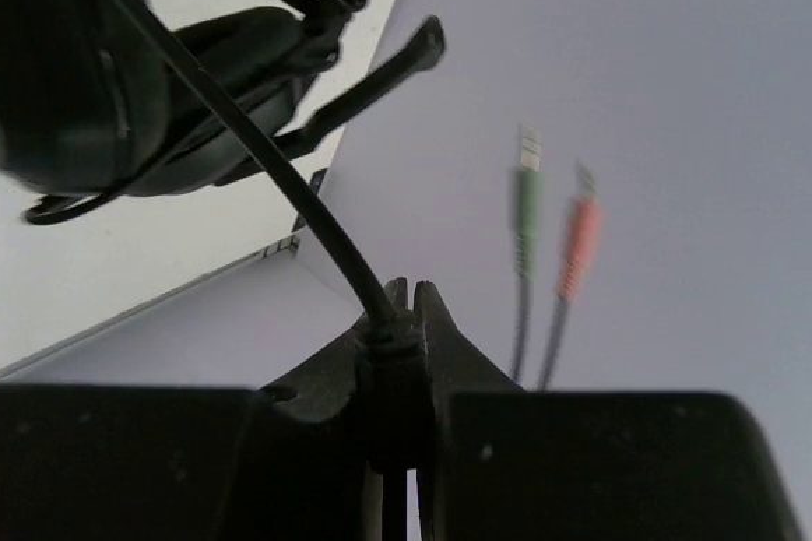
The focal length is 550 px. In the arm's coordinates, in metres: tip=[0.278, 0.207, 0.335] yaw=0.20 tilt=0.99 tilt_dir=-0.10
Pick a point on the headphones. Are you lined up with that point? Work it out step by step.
Headphones: at (90, 115)
Where the gripper would land, going straight down: (167, 120)
Error right in the picture ≈ -0.015 m
Error up in the picture ≈ 0.014 m
Picture right, in the arm's axes = (cos(yaw), sin(yaw)) = (cos(0.20), sin(0.20)) = (0.980, 0.199)
Picture up, in the arm's axes = (-sin(yaw), cos(yaw)) = (-0.199, 0.980)
Move = error right × picture right + error up × picture up = -0.015 × (0.980, 0.199) + 0.014 × (-0.199, 0.980) = (-0.017, 0.011) m
Target = tip + move = (0.278, 0.207) + (-0.017, 0.011) = (0.261, 0.218) m
Distance to move = √((-0.017)² + 0.011²) = 0.02025 m
Lined up (within 0.02 m)? 0.02025 ≥ 0.02, so no
